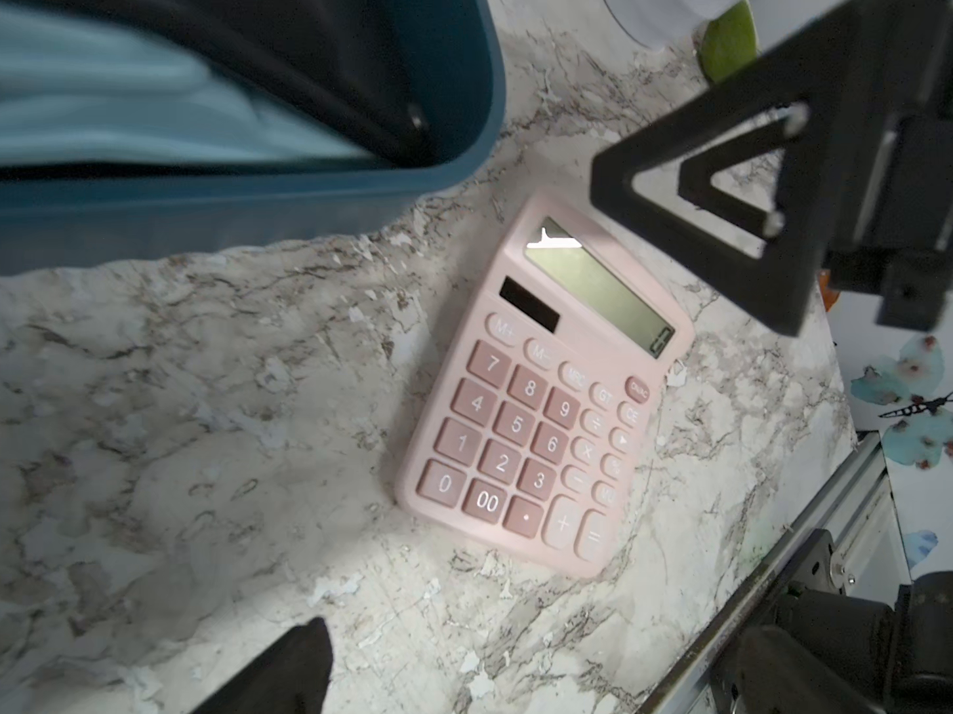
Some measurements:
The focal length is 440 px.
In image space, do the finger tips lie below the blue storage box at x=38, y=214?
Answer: yes
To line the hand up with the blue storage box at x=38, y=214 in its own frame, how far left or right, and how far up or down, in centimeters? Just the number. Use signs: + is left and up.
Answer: (9.4, 7.9)
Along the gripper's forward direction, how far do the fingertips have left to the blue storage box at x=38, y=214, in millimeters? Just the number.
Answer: 27
